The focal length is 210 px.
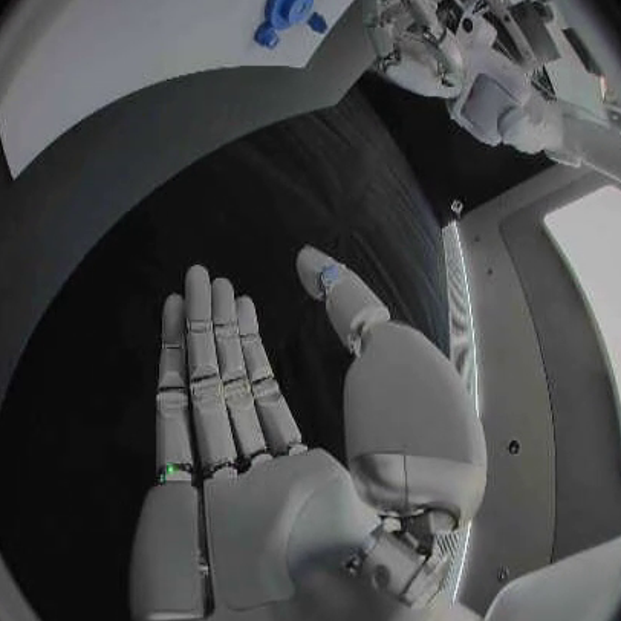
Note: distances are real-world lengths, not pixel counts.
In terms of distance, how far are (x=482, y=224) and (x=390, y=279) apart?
2797 millimetres

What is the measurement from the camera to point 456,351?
1.647 metres

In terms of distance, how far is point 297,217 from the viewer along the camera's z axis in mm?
789

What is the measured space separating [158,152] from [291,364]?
507 mm

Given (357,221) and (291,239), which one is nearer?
(291,239)

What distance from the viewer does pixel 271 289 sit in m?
0.618

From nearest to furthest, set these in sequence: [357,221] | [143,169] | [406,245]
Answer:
[143,169]
[357,221]
[406,245]

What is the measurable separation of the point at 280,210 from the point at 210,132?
1.711 feet

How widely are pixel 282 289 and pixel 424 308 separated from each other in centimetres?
121.7

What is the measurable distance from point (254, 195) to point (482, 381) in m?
2.083

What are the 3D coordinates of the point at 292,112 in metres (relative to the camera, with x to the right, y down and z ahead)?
(-0.043, -0.400, 0.433)

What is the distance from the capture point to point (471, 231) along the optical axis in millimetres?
2601

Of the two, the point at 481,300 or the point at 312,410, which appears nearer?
the point at 312,410

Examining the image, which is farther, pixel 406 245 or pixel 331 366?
pixel 406 245

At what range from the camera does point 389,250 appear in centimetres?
124.5

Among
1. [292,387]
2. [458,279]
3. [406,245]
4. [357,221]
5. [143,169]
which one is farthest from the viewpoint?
[458,279]

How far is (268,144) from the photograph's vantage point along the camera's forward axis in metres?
0.822

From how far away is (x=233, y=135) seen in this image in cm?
29.5

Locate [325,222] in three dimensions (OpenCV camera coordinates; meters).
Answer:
(0.065, -0.315, 0.892)

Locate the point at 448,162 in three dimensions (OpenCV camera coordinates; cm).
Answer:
(216.2, -190.9, 254.6)

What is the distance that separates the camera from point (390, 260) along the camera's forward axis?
1219 mm

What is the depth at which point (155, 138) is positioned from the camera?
0.489 ft

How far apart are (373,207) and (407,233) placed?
500mm
